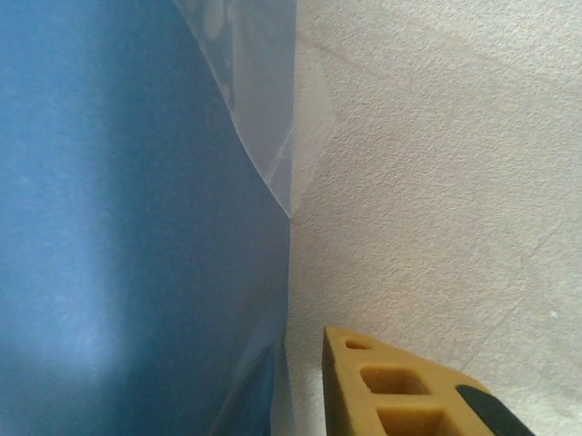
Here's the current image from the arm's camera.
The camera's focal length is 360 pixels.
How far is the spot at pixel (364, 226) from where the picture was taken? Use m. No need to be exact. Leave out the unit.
0.09
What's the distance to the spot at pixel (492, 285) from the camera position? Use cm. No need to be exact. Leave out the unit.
9
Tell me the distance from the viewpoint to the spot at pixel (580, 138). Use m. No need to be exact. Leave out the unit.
0.08
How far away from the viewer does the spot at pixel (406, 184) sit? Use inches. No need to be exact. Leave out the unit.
4
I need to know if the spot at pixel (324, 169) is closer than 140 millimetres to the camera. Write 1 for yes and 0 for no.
1
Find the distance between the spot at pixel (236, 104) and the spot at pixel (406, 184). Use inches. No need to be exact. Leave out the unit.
2
